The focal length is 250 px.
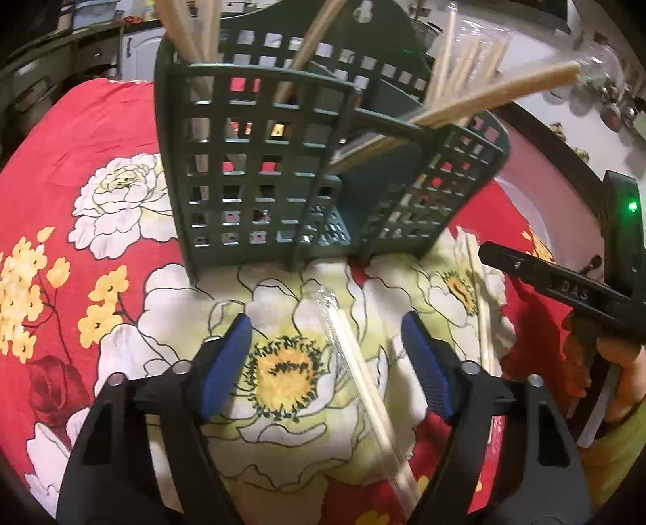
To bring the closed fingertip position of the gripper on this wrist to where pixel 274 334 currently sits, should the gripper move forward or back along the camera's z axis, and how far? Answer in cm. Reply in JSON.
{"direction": "back", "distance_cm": 2.0}

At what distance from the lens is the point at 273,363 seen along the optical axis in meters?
0.103

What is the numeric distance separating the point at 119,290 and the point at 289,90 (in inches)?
5.51

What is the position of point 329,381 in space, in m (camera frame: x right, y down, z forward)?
(0.003, 0.058, 0.105)

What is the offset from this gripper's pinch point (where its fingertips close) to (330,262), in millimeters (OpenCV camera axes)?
(5, -31, 22)

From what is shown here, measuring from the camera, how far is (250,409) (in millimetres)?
89

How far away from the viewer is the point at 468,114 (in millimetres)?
75

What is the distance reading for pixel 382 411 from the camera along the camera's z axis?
10.2 centimetres

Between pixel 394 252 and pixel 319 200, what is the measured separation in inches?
3.38

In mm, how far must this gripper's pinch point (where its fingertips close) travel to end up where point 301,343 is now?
21

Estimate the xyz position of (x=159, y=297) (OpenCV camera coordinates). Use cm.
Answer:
(-8.3, 2.0, 10.6)

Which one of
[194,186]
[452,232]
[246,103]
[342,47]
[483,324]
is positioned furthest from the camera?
[452,232]

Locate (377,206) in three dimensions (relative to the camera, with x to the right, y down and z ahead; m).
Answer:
(0.029, -0.027, 0.128)

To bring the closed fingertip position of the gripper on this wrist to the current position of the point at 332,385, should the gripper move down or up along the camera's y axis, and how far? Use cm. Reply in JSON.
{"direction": "down", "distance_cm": 2.5}

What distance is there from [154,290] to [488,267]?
263 mm

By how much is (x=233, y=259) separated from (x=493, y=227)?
28.5 centimetres

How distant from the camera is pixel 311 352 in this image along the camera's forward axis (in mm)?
111

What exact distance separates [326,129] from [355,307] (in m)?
0.094

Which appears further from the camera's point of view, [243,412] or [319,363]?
[319,363]

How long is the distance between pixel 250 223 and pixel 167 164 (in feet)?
0.161

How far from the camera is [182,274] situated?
0.120 meters

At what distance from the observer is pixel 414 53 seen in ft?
0.370

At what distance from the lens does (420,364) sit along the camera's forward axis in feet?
0.284

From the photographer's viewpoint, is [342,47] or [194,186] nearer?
[194,186]

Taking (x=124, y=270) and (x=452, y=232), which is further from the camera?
(x=452, y=232)

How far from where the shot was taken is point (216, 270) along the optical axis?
0.126 m

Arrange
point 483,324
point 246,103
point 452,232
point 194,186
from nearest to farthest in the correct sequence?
1. point 246,103
2. point 194,186
3. point 483,324
4. point 452,232
